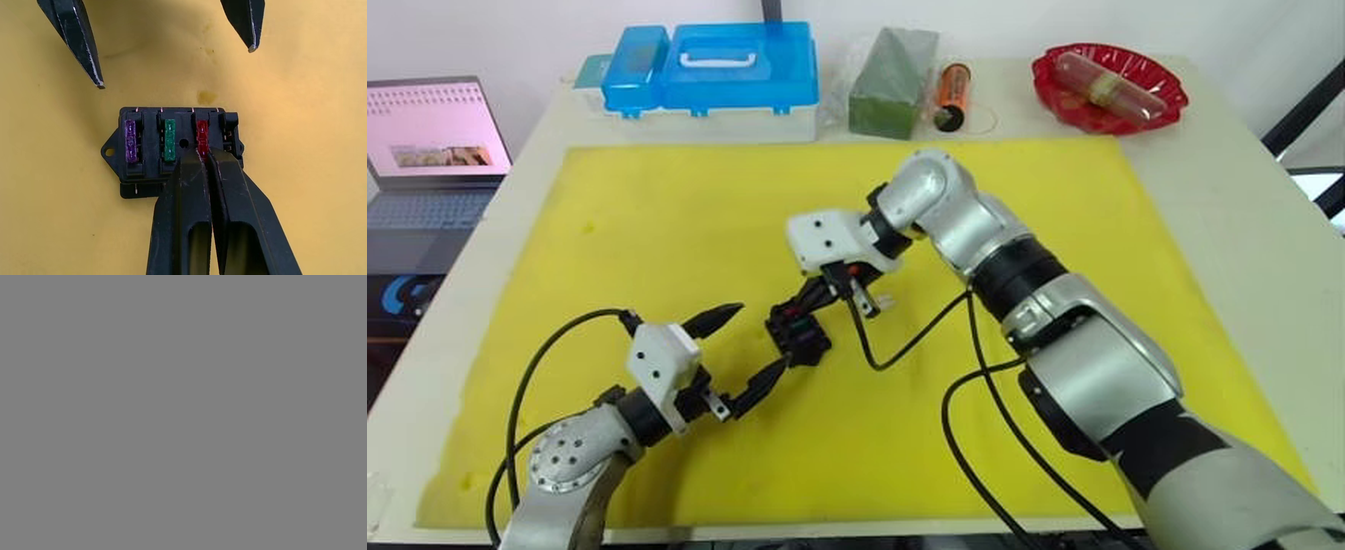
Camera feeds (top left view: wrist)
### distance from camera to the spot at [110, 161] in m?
0.126

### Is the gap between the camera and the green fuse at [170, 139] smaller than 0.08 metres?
No.

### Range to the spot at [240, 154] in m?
0.130

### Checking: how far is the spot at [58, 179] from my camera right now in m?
0.125

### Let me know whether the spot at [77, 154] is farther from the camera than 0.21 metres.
No.

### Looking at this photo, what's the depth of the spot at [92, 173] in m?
0.128

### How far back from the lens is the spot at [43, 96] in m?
0.132

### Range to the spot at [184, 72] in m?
0.153

